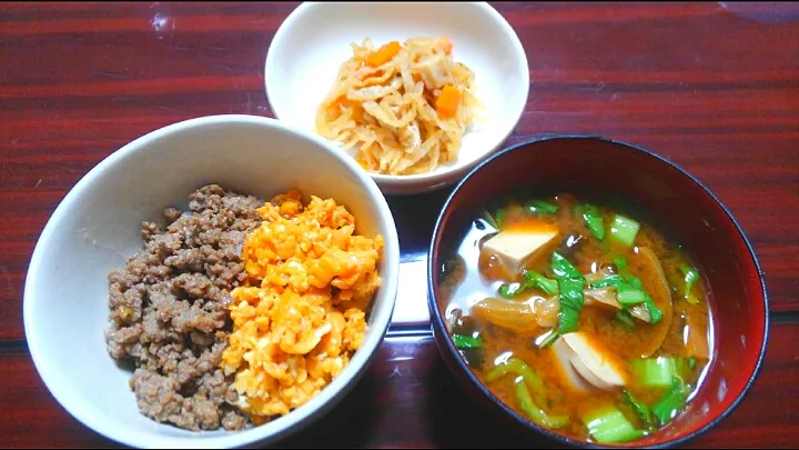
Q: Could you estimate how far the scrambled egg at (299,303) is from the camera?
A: 10.3 inches
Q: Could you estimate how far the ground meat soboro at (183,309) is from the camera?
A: 10.7 inches
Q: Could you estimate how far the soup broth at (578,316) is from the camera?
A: 11.6 inches
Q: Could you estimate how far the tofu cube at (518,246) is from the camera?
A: 12.0 inches
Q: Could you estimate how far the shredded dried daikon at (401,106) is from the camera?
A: 13.8 inches
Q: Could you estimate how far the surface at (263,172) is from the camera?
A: 11.9 inches
